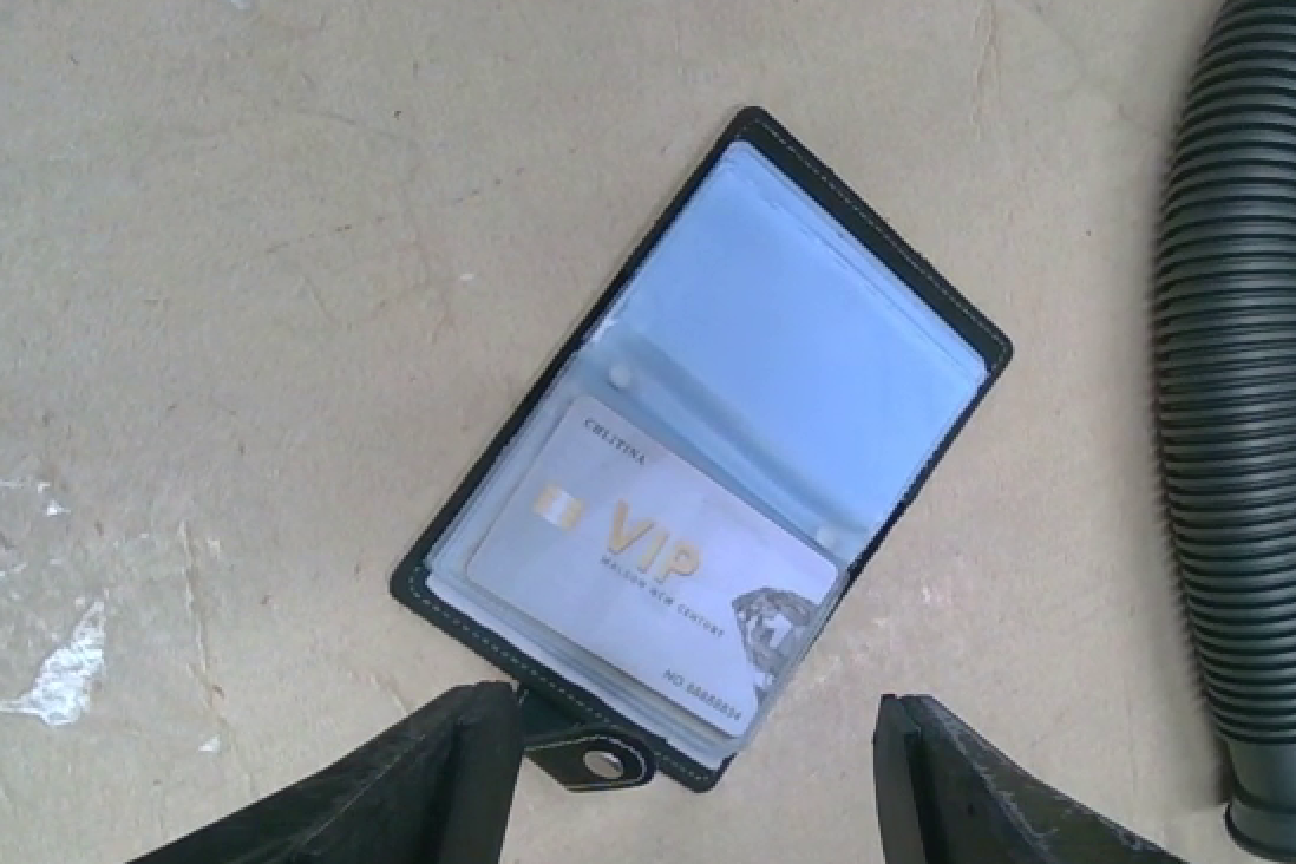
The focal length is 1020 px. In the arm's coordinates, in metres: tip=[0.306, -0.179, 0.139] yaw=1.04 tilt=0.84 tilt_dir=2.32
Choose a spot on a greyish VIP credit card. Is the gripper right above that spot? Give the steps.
Greyish VIP credit card: at (624, 553)
Where the gripper would land: (572, 616)
Gap right in the image ≈ 0.014 m
Gap up in the image ≈ 0.016 m
Image right, in the arm's axes = (cos(yaw), sin(yaw)) = (cos(1.04), sin(1.04)) = (0.506, 0.862)
Image up, in the arm's axes = (-sin(yaw), cos(yaw)) = (-0.862, 0.506)
Move = gap right × image right + gap up × image up = 0.014 × (0.506, 0.862) + 0.016 × (-0.862, 0.506) = (-0.007, 0.020) m
Goal = tip + move = (0.306, -0.179) + (-0.007, 0.020) = (0.299, -0.159) m
Distance to move = √((-0.007)² + 0.020²) = 0.021 m
Lined up (within 0.02 m)? 0.021 ≥ 0.02, so no
